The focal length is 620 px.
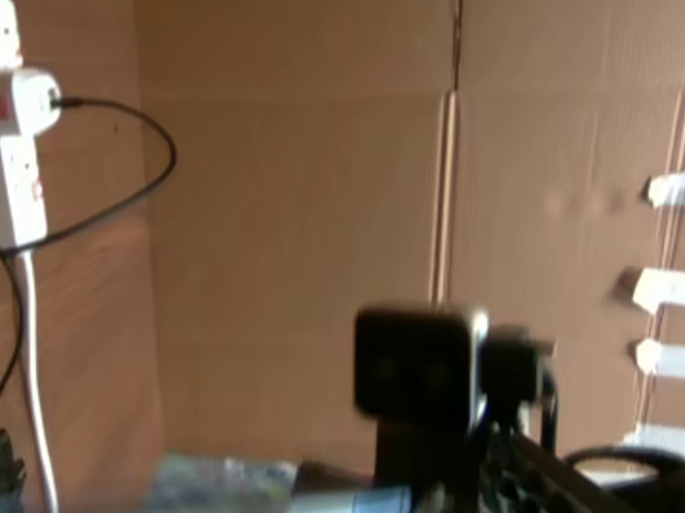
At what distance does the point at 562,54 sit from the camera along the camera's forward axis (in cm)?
84.7

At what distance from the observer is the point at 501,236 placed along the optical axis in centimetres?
91.8

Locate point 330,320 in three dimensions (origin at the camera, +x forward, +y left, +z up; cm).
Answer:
(95.4, 2.2, -9.7)

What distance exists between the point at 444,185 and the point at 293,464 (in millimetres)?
509

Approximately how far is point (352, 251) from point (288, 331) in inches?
6.33

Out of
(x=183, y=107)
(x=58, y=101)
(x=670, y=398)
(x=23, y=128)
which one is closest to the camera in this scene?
(x=23, y=128)

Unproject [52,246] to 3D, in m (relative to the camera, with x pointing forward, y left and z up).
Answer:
(0.579, 0.288, 0.010)

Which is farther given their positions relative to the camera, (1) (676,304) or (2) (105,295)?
(1) (676,304)

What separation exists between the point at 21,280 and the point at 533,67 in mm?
682

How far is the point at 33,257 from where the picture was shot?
21.15 inches

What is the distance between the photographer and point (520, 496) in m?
0.084

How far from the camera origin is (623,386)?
987mm

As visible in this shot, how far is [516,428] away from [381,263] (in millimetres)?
714

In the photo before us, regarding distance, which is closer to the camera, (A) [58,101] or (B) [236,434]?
(A) [58,101]

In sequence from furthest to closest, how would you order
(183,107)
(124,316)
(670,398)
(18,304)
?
(670,398), (183,107), (124,316), (18,304)

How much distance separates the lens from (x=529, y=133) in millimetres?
875

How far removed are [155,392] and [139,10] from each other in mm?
571

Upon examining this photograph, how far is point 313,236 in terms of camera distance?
0.915 m

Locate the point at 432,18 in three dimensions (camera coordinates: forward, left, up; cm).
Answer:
(83.3, -11.5, 31.3)

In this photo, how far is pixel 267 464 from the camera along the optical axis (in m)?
1.022

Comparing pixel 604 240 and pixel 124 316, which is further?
pixel 604 240

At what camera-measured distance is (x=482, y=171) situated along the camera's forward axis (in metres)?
0.891

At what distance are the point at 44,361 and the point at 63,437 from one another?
99 millimetres
